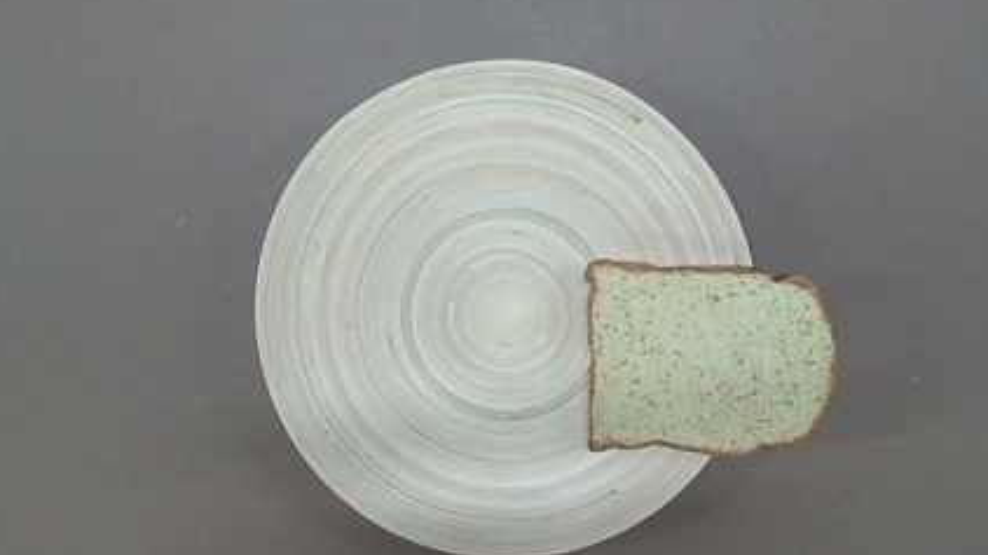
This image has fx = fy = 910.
Q1. Is the bread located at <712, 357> too wide for a 30 cm grip?
A1. no

Q2. Which side of the image would the plate located at <436, 228> move toward on its way to the bread, the left or the right?
A2. right

Q3. Determine whether the bread is down or up from the plate located at <436, 228> in the image.
A3. down

